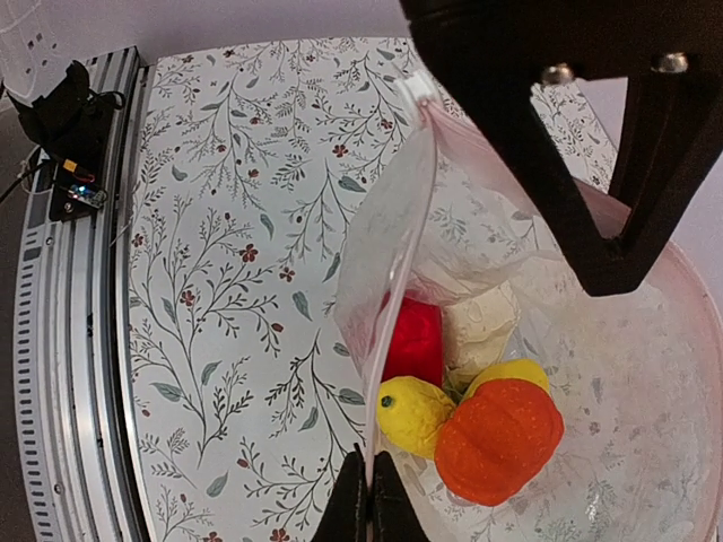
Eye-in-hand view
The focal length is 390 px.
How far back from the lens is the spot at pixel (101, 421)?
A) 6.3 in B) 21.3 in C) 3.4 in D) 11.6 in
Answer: D
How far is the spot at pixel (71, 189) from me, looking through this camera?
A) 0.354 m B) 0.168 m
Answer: A
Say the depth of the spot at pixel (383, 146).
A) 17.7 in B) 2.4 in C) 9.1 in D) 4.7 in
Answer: A
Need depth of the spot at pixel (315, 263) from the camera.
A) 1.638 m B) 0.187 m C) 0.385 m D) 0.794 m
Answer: C
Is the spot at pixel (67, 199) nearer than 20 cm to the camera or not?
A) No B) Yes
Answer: A
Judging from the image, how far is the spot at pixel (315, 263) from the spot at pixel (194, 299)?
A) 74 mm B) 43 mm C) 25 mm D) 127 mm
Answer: D
